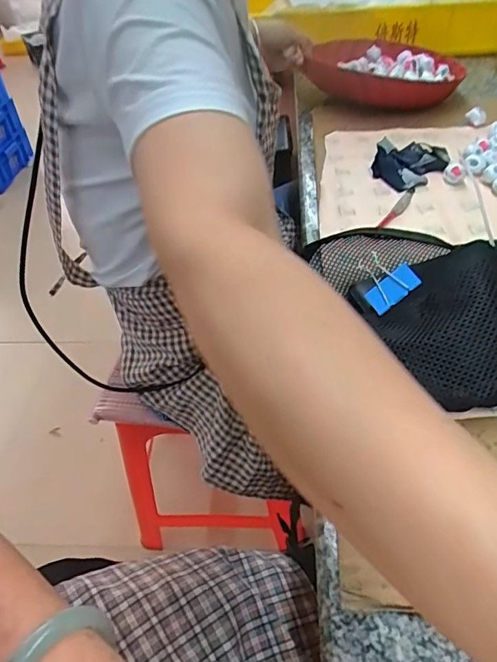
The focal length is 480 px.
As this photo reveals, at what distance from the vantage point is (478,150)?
591 millimetres

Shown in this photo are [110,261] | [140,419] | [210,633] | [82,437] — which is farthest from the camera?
[82,437]

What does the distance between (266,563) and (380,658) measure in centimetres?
22.0

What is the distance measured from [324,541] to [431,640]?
0.242 ft

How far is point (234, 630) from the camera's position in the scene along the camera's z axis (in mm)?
391

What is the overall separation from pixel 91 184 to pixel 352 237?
0.256 meters

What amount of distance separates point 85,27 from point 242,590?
1.439 feet

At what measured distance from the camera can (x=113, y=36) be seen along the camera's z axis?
286 millimetres

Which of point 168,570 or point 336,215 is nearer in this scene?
point 168,570

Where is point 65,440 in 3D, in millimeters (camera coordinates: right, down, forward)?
(-487, 291, 1269)

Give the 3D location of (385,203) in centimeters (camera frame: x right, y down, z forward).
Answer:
(15.8, -14.7, 55.2)

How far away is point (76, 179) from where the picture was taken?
1.557 ft

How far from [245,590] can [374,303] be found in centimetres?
26.8

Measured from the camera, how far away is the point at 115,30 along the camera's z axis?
284 millimetres

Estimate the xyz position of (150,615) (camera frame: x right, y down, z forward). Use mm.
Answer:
(-78, 226, 380)

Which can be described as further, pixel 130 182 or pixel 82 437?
pixel 82 437

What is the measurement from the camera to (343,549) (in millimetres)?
289

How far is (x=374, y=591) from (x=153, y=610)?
0.654ft

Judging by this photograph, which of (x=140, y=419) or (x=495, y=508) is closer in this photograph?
(x=495, y=508)

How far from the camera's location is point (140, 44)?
283 millimetres

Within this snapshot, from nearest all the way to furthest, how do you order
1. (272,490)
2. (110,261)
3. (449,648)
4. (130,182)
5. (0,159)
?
(449,648)
(130,182)
(110,261)
(272,490)
(0,159)

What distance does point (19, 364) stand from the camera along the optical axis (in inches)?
57.65

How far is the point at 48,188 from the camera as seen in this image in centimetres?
48.1
